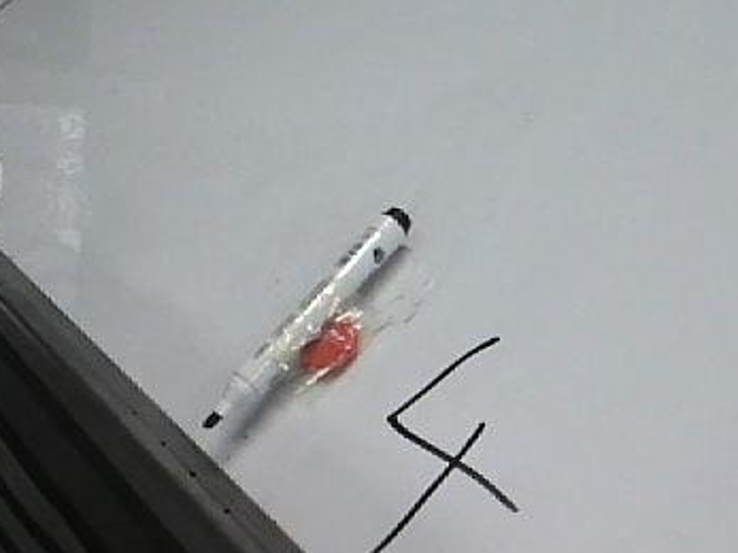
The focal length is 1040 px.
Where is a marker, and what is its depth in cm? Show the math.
Location: (252, 381)
Opposite edges: (209, 429), (404, 216)
Size in pixels = sqrt((404 - 209)**2 + (429 - 216)**2) = 289 px
Actual size ~ 12.9 cm
Distance from the camera = focal length * actual size / size in pixels = 1040 * 12.9 / 289 = 46.4 cm
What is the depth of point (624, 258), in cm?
40.6
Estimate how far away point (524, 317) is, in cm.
41.5
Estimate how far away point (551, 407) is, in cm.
38.2
